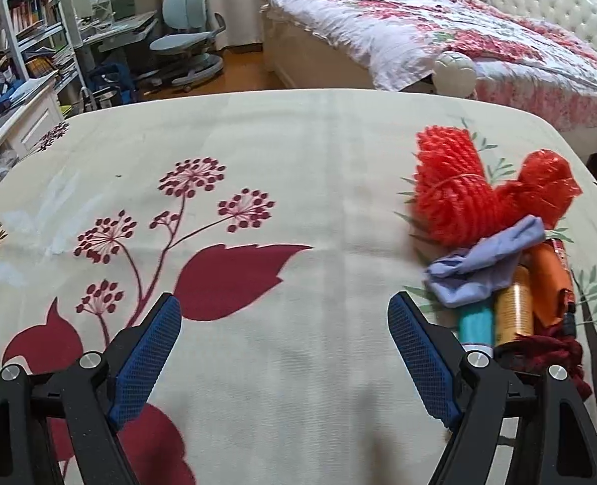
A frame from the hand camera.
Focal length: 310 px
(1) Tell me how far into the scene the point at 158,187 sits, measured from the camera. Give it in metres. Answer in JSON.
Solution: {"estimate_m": 0.237}
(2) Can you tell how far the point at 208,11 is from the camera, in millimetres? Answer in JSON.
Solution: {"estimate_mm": 1932}
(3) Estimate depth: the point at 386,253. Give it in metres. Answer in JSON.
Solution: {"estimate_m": 0.187}
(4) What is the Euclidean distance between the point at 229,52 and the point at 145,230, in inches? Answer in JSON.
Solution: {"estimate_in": 111.9}
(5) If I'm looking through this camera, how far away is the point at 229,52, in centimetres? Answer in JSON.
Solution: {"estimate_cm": 240.8}
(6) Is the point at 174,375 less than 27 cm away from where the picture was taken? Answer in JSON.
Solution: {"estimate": true}
